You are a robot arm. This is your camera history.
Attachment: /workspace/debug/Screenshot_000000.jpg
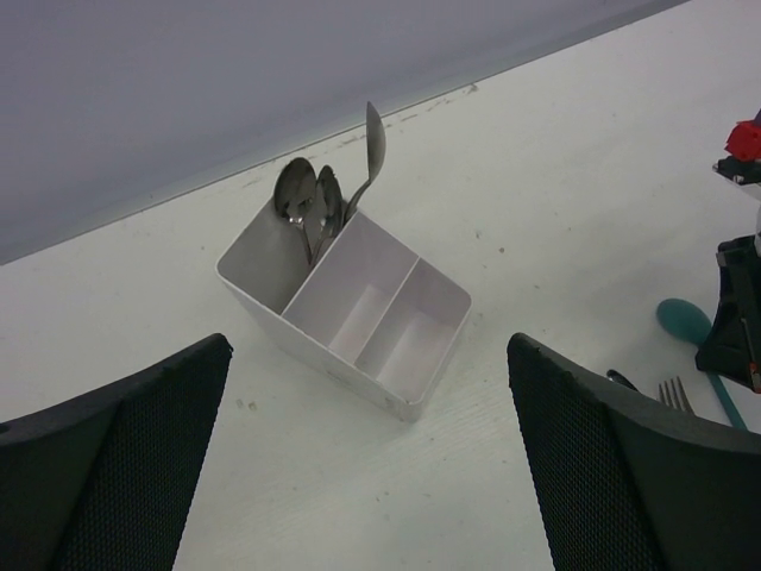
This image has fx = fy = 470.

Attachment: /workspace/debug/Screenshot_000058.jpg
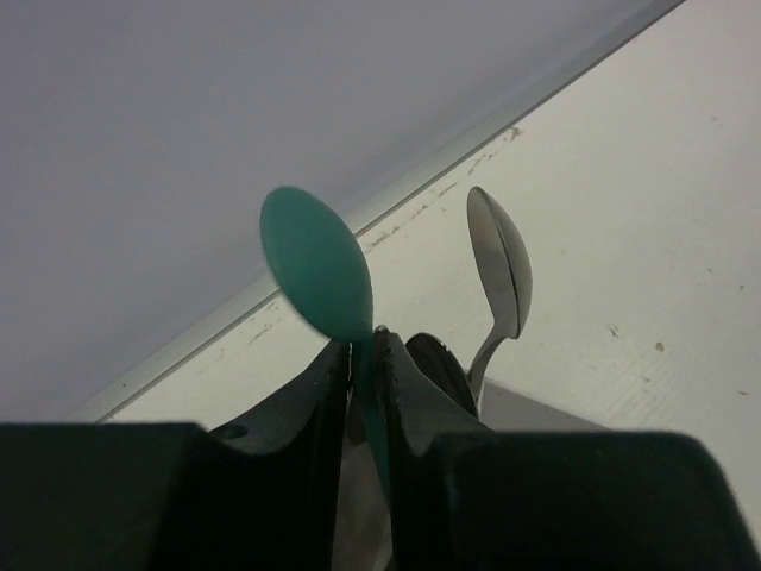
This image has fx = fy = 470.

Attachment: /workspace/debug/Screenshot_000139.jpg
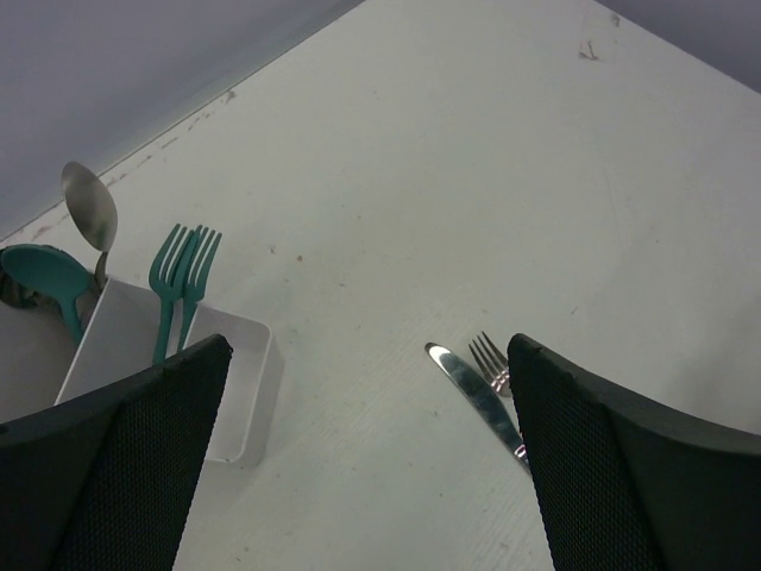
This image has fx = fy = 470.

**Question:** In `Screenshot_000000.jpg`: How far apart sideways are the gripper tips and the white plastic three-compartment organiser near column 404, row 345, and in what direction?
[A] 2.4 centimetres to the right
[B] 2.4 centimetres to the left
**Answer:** A

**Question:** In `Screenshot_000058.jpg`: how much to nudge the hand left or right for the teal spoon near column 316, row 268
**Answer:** 0.9 centimetres to the left

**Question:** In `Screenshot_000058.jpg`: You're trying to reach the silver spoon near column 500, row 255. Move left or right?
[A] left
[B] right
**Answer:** B

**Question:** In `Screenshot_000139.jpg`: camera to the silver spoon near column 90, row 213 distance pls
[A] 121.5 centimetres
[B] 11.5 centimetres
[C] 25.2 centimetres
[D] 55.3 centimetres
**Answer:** C

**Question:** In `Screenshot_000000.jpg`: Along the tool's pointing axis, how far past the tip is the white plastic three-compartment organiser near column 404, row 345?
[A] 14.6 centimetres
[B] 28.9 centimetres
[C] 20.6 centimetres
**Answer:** A

